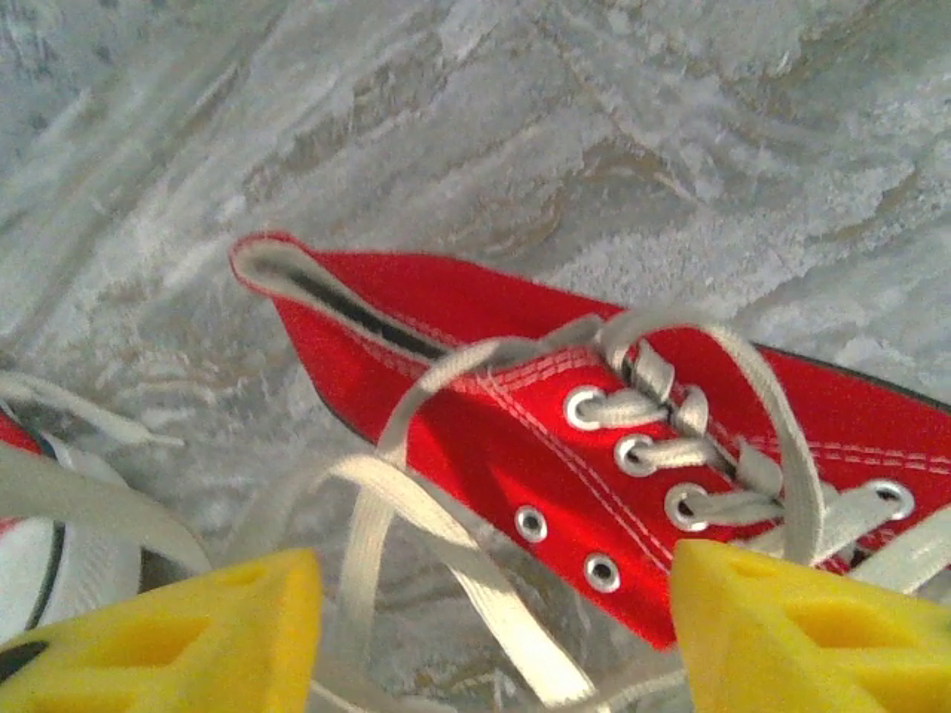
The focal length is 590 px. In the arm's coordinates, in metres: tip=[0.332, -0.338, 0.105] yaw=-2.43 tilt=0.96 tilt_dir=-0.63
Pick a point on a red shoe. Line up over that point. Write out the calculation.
Red shoe: at (592, 479)
Spot straight below the gripper: (582, 610)
Error right in the picture ≈ 0.012 m
Error up in the picture ≈ 0.024 m
Picture right, in the arm's axes = (cos(yaw), sin(yaw)) = (cos(-2.43), sin(-2.43)) = (-0.757, -0.653)
Picture up, in the arm's axes = (-sin(yaw), cos(yaw)) = (0.653, -0.757)
Move = error right × picture right + error up × picture up = 0.012 × (-0.757, -0.653) + 0.024 × (0.653, -0.757) = (0.007, -0.026) m
New position = tip + move = (0.332, -0.338) + (0.007, -0.026) = (0.339, -0.364) m
Length of the move = √(0.007² + (-0.026)²) = 0.027 m
Lined up before the move (within 0.02 m)? 0.027 ≥ 0.02, so no
